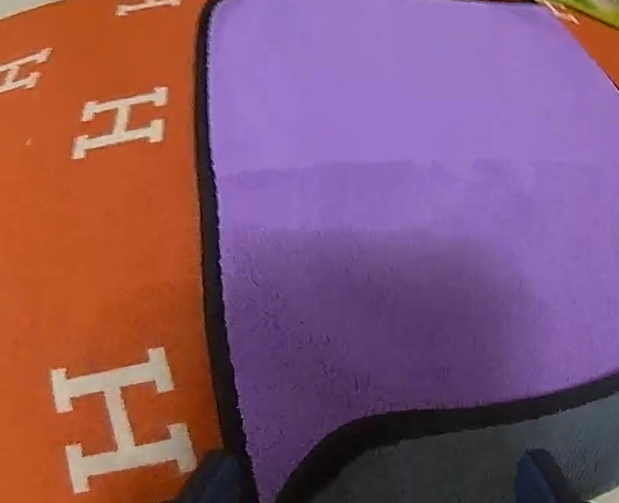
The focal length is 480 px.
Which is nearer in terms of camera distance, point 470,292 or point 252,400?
point 252,400

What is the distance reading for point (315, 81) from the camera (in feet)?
0.807

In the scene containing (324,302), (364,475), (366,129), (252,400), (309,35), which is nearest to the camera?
(364,475)

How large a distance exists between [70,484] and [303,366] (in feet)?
0.301

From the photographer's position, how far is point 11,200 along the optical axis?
0.197 m

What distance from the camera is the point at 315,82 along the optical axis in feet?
0.807

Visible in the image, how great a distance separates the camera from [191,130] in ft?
0.740

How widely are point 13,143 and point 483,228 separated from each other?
24.0 cm

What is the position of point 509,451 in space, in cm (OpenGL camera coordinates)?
(6.3, -6.3, -13.4)

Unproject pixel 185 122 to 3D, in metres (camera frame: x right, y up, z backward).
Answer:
(-0.062, 0.066, -0.229)

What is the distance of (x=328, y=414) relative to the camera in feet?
0.494

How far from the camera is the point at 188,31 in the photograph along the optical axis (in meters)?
0.280

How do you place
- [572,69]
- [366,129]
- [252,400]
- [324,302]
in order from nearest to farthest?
[252,400]
[324,302]
[366,129]
[572,69]

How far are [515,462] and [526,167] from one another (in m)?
0.154

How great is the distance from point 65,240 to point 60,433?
81 mm

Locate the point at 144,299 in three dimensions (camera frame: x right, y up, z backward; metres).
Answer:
(-0.062, -0.016, -0.173)

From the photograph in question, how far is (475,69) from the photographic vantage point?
273 mm

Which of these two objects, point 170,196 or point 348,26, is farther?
point 348,26

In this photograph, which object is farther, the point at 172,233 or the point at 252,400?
the point at 172,233

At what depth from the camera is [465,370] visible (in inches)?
6.41

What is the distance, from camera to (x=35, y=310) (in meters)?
0.167

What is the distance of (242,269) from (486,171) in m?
0.126

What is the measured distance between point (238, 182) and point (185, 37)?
13.8 cm
